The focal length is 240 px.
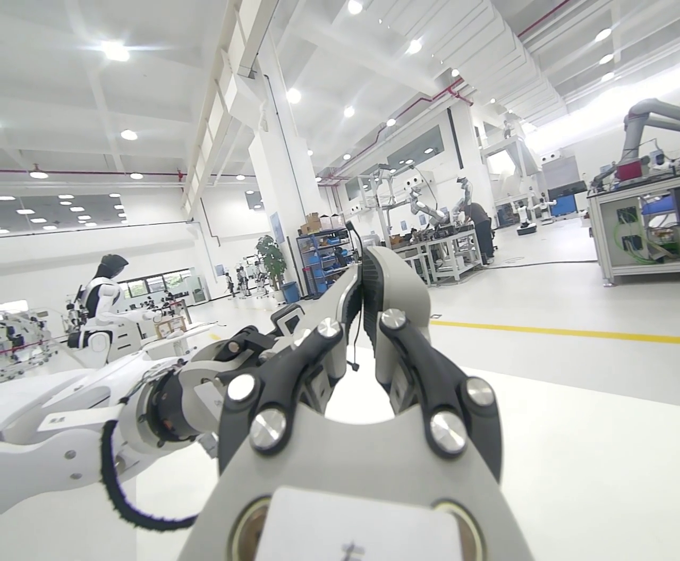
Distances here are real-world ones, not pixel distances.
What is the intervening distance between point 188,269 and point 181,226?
1.341 m

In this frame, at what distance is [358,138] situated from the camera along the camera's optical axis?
6790 mm

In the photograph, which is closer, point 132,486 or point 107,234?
point 132,486

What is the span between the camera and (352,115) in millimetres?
6035

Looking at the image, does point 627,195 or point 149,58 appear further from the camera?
point 149,58

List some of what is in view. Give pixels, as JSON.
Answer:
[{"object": "zip tie", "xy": [353, 340]}]

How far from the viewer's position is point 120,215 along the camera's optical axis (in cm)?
642.3

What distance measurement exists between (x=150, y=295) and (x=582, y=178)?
1179.4 centimetres

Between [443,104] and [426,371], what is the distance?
25.589 ft

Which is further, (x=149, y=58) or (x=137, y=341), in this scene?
(x=149, y=58)

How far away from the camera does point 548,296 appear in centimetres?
251.9

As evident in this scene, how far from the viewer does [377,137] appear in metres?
7.004

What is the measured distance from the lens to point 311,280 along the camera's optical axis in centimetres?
461.3

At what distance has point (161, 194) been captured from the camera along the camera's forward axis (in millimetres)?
6977

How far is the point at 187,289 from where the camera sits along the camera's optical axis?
707.6cm

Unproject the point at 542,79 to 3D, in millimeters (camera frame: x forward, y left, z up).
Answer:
(5328, -4080, 4116)

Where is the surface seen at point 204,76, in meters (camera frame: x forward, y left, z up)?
(4.495, 2.959, 3.522)

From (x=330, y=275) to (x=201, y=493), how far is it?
433.6 cm
